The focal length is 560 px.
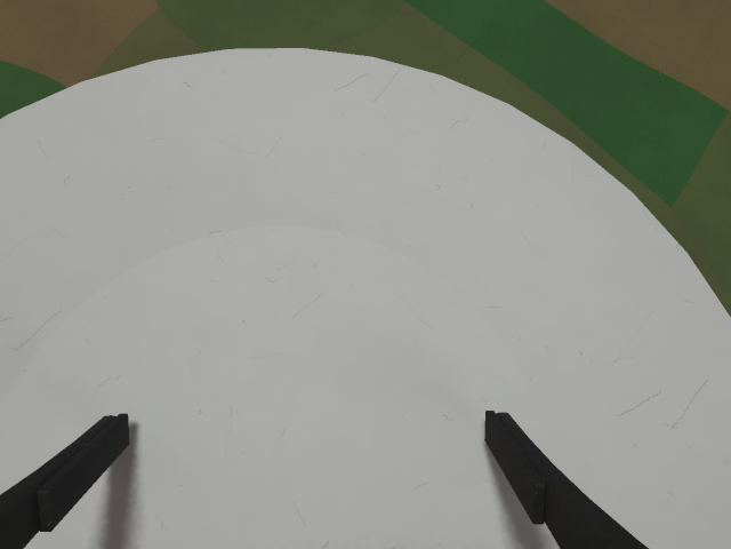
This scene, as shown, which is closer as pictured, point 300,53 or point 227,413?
point 227,413

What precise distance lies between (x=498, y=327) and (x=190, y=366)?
90 millimetres

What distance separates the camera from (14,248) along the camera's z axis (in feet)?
0.533

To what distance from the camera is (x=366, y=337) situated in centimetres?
16.5

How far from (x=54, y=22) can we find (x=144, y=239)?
0.328 ft

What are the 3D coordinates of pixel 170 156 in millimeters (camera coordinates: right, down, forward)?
(-60, -37, 175)

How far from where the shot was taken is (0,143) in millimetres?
166

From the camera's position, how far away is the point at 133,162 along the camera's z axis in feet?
0.567

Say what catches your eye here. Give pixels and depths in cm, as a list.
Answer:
- plate (344, 313): 16.7 cm

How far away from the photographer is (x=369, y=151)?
7.03 inches

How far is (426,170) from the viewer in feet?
0.581

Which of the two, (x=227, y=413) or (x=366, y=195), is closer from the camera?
(x=227, y=413)

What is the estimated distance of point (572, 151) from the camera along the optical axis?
0.173 m

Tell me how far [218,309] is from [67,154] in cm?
6.5

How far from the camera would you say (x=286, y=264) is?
172 millimetres

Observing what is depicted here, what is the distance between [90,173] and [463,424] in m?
0.132

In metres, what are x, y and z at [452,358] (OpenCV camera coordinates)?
(0.025, 0.024, 0.164)

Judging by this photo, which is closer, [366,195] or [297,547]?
[297,547]
